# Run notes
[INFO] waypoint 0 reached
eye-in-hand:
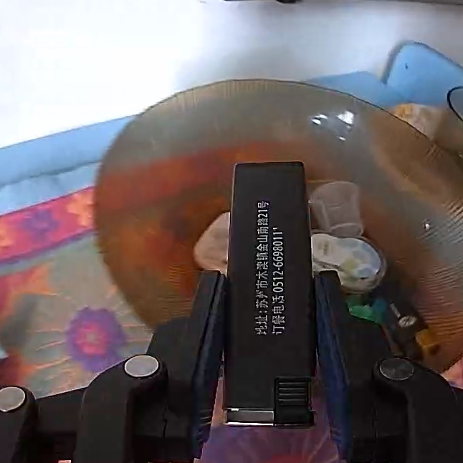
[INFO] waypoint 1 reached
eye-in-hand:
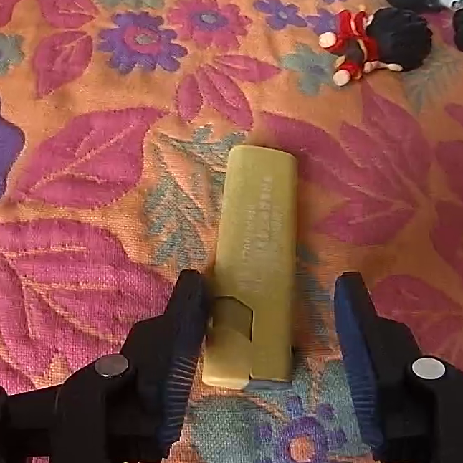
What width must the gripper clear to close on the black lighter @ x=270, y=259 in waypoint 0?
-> 0.023 meters.
